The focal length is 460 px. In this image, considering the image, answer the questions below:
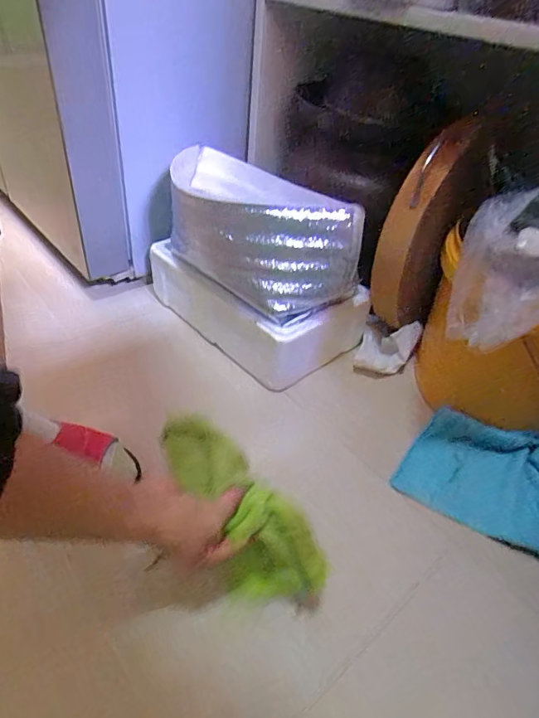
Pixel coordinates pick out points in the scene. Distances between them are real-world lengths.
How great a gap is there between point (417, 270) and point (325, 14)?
40.7 cm

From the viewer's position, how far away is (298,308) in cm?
64.2

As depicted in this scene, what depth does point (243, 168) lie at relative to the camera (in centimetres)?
76.1

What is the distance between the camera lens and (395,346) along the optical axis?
0.735 meters

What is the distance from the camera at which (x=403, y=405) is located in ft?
2.322

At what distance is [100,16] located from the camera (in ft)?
1.968

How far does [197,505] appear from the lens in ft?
1.387

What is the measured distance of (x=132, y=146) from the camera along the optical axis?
0.708m

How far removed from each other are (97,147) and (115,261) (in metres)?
0.179

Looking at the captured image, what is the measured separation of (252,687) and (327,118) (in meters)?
0.780

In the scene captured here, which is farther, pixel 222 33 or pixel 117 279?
pixel 117 279

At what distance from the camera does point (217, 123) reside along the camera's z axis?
0.755 metres

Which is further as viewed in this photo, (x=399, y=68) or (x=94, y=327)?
(x=94, y=327)

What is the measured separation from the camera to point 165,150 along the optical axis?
74.1cm

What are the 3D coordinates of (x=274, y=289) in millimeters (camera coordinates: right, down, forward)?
(6, -93, 624)

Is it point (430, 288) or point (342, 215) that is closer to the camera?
point (342, 215)

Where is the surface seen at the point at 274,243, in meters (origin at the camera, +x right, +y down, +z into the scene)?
(0.007, -0.149, 0.594)

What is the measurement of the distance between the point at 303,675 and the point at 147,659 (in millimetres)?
167

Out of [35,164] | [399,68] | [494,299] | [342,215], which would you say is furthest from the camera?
[35,164]

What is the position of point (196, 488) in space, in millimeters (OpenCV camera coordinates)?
(-68, 121, 432)

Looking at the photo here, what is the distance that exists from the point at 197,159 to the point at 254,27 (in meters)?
0.208

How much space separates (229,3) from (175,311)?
1.541 ft

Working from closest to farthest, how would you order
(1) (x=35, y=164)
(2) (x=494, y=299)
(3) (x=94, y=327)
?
1. (2) (x=494, y=299)
2. (1) (x=35, y=164)
3. (3) (x=94, y=327)
